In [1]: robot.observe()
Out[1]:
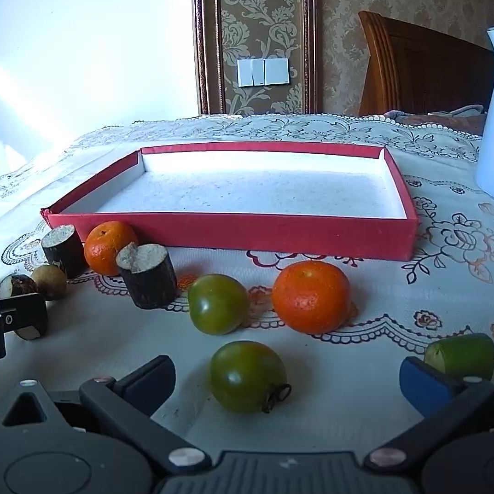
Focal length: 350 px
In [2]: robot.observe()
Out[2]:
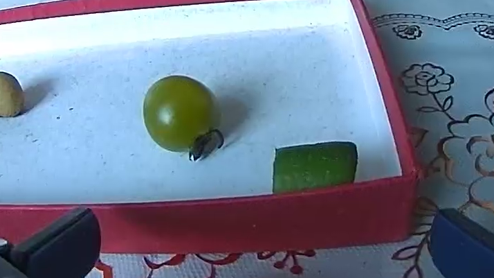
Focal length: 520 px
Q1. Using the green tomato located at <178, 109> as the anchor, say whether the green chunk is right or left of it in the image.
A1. right

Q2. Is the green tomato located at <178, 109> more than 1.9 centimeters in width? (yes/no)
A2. yes

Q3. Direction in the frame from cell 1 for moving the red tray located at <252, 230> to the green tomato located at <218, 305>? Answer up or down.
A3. down

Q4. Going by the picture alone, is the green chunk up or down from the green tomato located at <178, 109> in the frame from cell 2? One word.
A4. down

